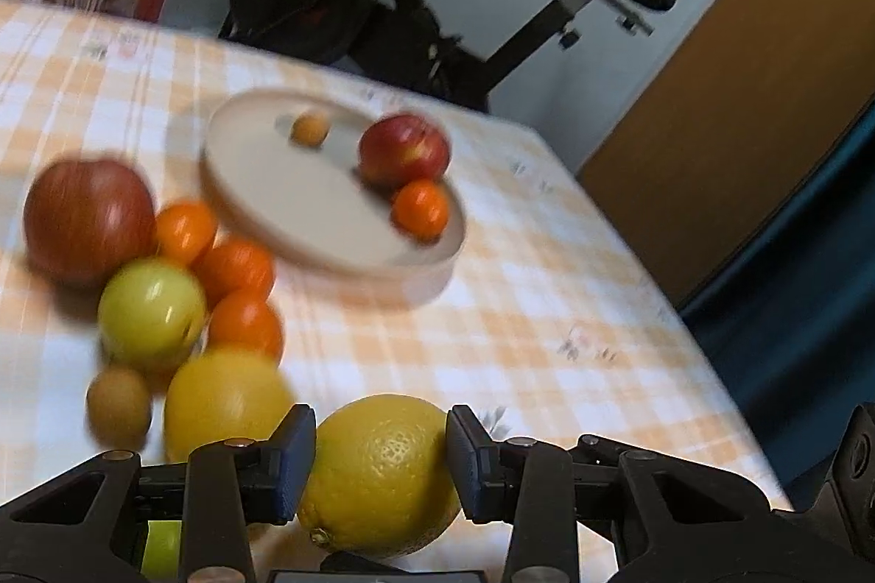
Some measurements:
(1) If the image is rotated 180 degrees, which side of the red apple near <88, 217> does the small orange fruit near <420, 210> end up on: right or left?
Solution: left
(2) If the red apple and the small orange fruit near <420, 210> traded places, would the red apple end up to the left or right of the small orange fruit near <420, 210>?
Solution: right
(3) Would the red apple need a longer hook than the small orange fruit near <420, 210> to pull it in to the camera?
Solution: no
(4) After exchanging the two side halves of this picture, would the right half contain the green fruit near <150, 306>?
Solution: yes
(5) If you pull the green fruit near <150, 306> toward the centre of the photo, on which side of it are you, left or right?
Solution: right
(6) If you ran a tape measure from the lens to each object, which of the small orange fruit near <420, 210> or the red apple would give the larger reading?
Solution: the small orange fruit
